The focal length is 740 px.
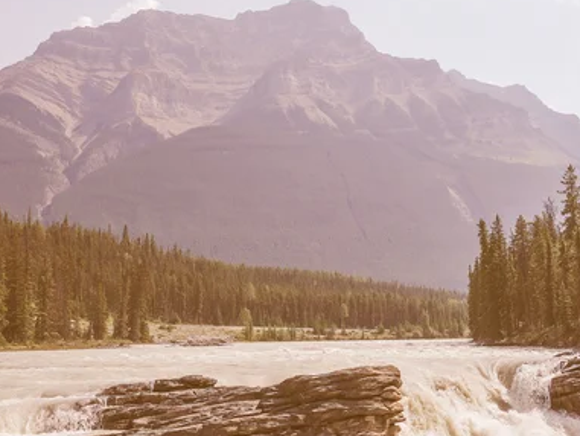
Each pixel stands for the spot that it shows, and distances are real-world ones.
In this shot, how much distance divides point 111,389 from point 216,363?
28563mm

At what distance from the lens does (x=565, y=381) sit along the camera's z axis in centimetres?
5299

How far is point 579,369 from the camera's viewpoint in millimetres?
53770

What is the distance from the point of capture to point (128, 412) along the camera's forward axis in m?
39.4

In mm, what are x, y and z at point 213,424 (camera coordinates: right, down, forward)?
(-3816, 10370, 37441)

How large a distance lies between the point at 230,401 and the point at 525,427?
839 inches

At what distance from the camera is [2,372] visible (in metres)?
58.5

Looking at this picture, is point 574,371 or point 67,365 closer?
point 574,371

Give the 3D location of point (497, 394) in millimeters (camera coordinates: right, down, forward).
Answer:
(15213, 12927, 54227)

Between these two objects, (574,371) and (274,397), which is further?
(574,371)

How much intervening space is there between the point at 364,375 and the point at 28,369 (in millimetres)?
33203

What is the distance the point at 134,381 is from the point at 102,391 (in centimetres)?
333

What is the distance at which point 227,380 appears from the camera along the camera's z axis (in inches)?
1941

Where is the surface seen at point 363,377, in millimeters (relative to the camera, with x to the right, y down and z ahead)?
(3965, 8628, 40187)

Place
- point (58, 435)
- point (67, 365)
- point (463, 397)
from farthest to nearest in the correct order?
point (67, 365) → point (463, 397) → point (58, 435)

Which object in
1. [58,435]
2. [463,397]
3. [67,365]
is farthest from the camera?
[67,365]

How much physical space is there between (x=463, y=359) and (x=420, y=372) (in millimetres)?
18894

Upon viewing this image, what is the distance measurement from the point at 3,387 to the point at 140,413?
39.5 ft

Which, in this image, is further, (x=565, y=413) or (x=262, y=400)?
(x=565, y=413)

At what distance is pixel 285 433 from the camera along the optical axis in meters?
38.2

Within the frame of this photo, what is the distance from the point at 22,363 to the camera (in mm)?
70046

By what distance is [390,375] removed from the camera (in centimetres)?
4065

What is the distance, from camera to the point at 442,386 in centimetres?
5120
